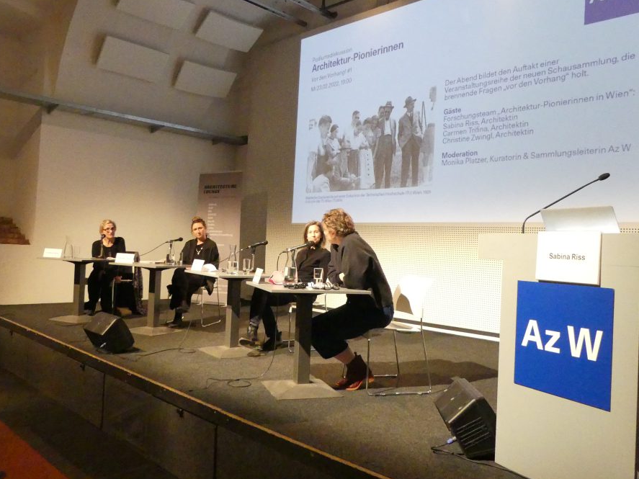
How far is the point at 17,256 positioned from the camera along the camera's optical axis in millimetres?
6101

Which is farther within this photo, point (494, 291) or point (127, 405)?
point (494, 291)

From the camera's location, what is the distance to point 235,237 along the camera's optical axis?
7.13 m

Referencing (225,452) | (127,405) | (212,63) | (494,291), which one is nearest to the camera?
(225,452)

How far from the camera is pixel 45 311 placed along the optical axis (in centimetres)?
560

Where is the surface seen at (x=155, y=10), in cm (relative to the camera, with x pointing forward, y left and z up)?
(621, 204, 286)

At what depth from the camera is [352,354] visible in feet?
10.3

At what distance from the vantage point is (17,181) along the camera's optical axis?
686 centimetres

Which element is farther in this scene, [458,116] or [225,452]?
[458,116]

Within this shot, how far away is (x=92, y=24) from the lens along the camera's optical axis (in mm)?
6156

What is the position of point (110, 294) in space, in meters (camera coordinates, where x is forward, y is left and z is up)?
(5.68, 2.38, -0.62)

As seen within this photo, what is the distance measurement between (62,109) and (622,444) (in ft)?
22.8

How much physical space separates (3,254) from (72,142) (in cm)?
171

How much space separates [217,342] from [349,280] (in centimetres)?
188

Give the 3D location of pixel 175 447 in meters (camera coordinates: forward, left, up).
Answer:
(2.69, 0.77, -1.12)

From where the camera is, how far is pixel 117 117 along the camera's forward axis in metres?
6.87

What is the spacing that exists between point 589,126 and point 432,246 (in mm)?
1862

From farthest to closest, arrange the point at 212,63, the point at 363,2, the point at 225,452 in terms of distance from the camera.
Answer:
1. the point at 212,63
2. the point at 363,2
3. the point at 225,452

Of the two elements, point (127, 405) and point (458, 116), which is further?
point (458, 116)

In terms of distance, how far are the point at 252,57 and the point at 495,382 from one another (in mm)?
6195

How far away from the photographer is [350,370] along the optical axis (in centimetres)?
310

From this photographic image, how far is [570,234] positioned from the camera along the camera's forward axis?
1.70 m

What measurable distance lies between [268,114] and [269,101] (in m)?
0.18
